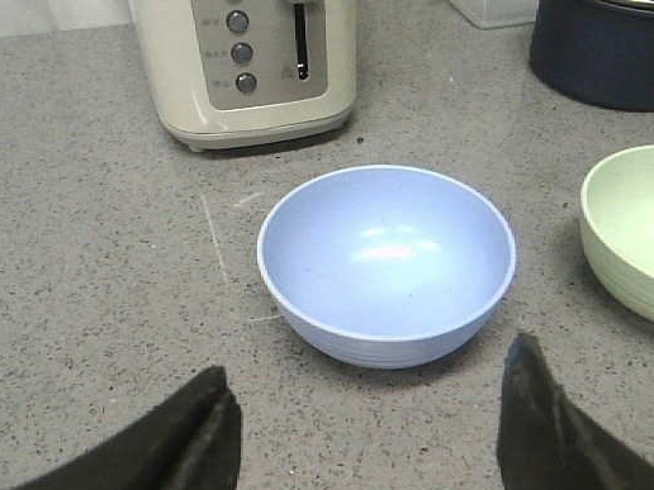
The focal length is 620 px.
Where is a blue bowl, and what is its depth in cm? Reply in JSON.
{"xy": [385, 260], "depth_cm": 37.7}
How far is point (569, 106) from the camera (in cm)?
52.5
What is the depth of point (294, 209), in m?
0.351
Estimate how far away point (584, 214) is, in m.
0.341
